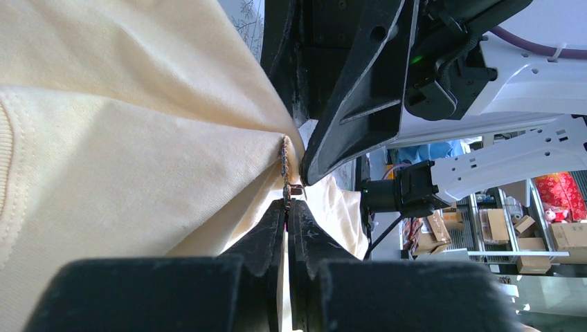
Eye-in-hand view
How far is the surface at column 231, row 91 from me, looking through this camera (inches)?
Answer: 5.8
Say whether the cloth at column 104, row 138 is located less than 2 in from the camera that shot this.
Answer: No.
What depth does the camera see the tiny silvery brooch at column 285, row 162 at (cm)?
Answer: 14.5
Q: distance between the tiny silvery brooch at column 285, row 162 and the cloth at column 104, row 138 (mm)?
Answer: 86
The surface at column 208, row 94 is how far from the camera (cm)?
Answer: 14.7
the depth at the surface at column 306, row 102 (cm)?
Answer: 20.2
